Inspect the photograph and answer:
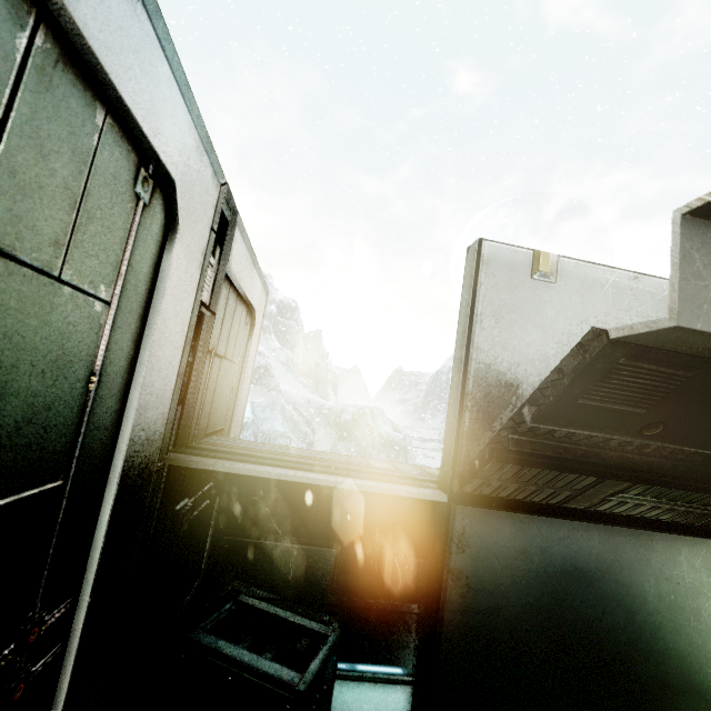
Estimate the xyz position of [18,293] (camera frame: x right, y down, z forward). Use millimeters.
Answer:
(-673, -123, 709)

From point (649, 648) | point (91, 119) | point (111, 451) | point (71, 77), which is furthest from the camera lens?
point (649, 648)

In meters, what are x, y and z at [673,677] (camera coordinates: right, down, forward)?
(1.54, 1.56, 1.72)

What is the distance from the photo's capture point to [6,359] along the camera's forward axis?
0.71m

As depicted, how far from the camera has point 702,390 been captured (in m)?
1.02

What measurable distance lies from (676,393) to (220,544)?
3.43 metres

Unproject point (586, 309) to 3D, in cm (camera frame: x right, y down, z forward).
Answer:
(123, -25, 190)

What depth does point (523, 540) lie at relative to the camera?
1.71 meters

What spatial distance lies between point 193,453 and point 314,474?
0.60m

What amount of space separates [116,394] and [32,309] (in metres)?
0.45

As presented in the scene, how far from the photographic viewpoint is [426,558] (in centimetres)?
340

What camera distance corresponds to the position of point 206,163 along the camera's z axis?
4.73 feet

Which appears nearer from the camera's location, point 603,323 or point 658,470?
point 658,470

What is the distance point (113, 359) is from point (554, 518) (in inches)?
78.6

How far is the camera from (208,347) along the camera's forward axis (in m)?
1.89

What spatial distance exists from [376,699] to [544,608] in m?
1.26

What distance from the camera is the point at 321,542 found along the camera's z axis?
10.8 ft

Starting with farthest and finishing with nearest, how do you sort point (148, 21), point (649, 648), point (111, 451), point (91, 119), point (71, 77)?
point (649, 648) → point (111, 451) → point (148, 21) → point (91, 119) → point (71, 77)

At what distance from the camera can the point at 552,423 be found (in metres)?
1.17

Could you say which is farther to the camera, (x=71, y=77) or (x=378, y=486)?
(x=378, y=486)

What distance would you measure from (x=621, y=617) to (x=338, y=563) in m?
2.23

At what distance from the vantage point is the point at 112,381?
1098 mm
